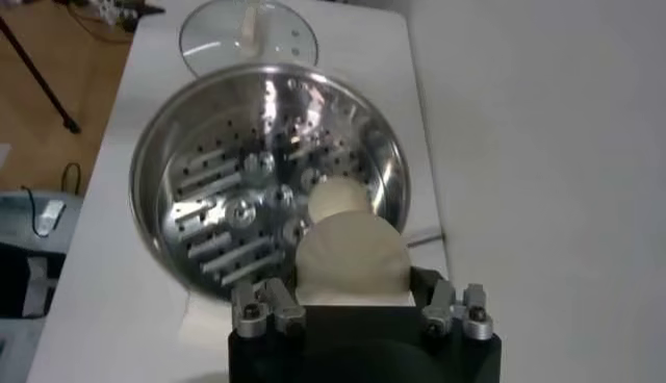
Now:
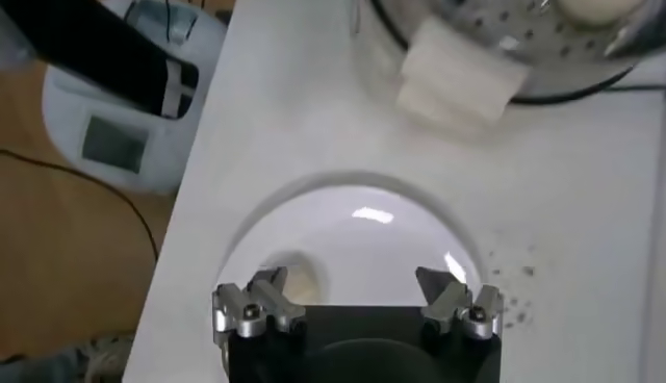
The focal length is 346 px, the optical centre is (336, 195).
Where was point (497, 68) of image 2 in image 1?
hidden
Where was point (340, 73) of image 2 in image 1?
[177, 285]
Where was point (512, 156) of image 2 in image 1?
hidden
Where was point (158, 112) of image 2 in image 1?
[19, 315]
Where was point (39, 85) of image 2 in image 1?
out of view
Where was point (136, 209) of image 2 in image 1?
out of view
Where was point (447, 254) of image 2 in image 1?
out of view
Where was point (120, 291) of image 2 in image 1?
out of view
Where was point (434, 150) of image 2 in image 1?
hidden
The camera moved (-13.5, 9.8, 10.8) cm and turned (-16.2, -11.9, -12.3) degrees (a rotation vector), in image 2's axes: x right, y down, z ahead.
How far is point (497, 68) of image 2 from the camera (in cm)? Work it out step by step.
Match in image 1: hidden, so can't triangulate
Estimated depth ≈ 24.0 cm
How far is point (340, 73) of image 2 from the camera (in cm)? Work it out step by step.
Match in image 1: (177, 285)
Lens distortion: small
Corrected for the turn = (177, 285) rotated by (16.2, 11.9, 12.3) degrees = (256, 158)
Parallax in y = 158 − 73 = 85 px
Pixels from centre = 158 − 195 = -37 px
Depth = (focal length × move down − pixels from centre × move ahead) / parallax = (346 × 9.8 − (-37) × 10.8) / 85 = (3390.8 − (-399.6)) / 85 = 3790.4 / 85 = 44.6 cm
